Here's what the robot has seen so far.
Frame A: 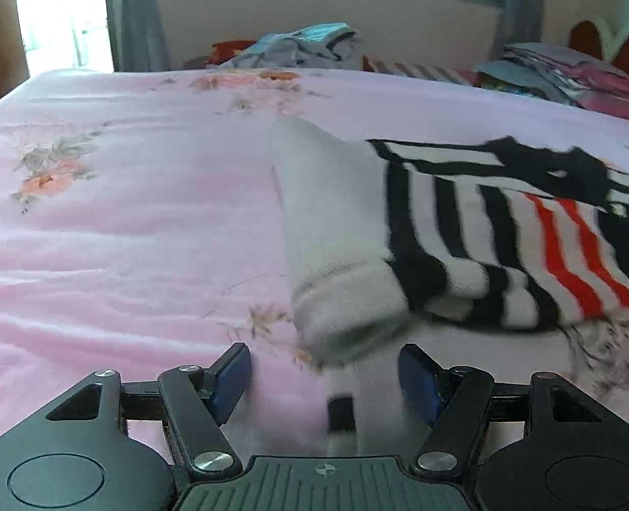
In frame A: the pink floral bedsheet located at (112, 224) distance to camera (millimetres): 229
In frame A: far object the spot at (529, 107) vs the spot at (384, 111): spot at (529, 107)
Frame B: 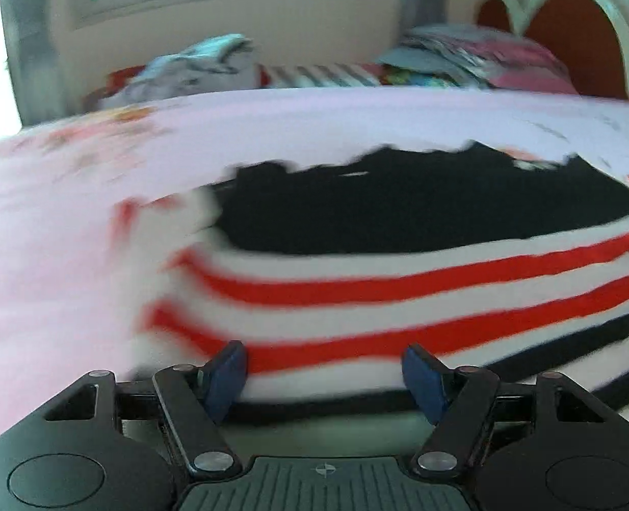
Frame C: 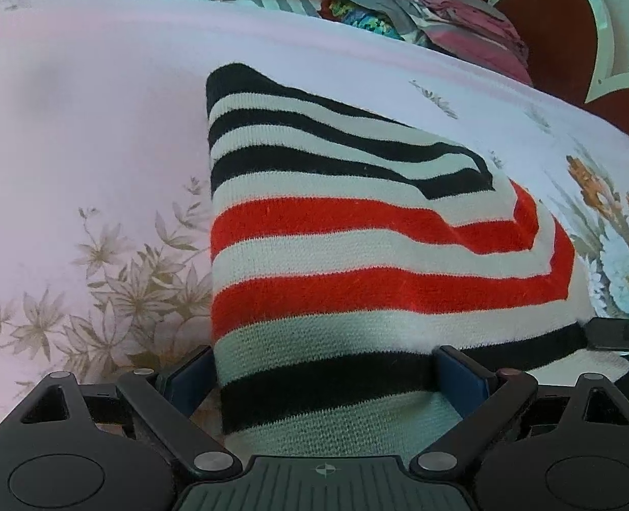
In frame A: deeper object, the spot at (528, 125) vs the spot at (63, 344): spot at (528, 125)
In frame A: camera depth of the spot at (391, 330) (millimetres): 166
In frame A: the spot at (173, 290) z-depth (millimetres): 191
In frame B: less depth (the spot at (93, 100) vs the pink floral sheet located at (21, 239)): pink floral sheet located at (21, 239)
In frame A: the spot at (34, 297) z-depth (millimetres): 179
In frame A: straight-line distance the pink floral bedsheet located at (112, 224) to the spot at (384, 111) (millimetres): 295
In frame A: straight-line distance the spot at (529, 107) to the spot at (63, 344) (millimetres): 591
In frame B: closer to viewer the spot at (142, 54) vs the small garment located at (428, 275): small garment located at (428, 275)
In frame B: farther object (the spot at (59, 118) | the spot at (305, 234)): spot at (59, 118)
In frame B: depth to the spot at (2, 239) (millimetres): 221
